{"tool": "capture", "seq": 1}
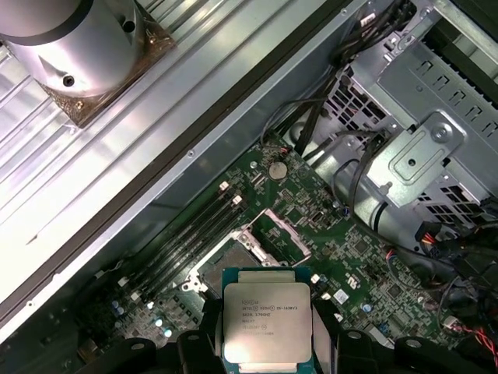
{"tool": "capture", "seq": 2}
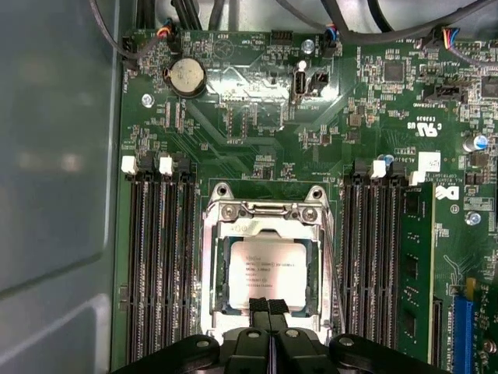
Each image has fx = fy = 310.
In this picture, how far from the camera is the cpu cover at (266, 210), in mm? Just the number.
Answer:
176
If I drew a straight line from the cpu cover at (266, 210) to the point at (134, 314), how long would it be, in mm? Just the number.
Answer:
98
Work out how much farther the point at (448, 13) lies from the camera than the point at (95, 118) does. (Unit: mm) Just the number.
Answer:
35
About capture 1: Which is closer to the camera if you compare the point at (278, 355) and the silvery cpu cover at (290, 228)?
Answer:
point at (278, 355)
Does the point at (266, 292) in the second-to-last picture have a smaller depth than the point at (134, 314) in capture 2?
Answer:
yes
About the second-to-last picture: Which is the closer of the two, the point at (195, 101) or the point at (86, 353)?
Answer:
point at (86, 353)
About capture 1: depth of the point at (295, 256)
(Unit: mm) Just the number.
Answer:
336
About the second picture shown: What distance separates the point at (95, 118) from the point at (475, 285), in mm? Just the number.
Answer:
225
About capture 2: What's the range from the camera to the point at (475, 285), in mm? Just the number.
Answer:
168
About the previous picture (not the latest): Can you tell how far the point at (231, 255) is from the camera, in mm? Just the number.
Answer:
335
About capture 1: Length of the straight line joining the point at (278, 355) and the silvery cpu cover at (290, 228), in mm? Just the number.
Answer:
201
